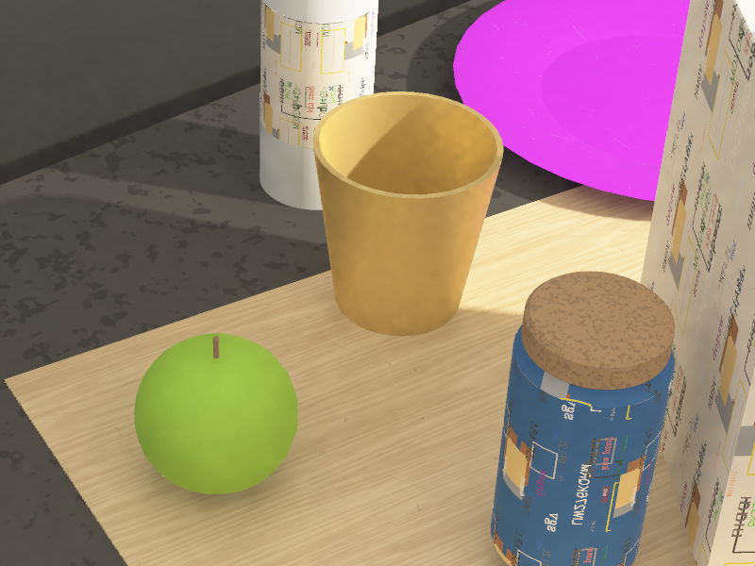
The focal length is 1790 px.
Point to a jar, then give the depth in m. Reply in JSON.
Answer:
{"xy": [582, 422], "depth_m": 0.692}

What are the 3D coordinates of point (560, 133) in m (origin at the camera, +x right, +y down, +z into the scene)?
(0.104, -0.085, 1.022)

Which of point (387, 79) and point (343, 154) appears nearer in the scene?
point (343, 154)

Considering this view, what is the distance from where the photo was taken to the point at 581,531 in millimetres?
729

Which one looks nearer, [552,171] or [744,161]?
[744,161]

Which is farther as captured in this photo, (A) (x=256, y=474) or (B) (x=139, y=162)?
(B) (x=139, y=162)

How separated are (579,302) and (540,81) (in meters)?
0.39

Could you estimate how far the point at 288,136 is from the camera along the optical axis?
0.94 meters

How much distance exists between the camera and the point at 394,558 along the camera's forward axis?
76.7cm

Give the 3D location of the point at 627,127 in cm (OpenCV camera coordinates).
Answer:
(14.4, -9.0, 103.5)

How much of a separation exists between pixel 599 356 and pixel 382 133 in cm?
25.0

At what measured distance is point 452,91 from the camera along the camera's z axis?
1066 mm

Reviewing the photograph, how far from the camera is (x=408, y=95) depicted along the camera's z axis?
2.902 feet

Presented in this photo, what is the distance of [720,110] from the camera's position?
0.73 meters

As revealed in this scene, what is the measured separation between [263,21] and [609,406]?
32.6 cm

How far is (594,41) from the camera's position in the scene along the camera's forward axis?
1.11 metres

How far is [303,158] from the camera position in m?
0.95

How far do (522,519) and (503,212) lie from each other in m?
0.27
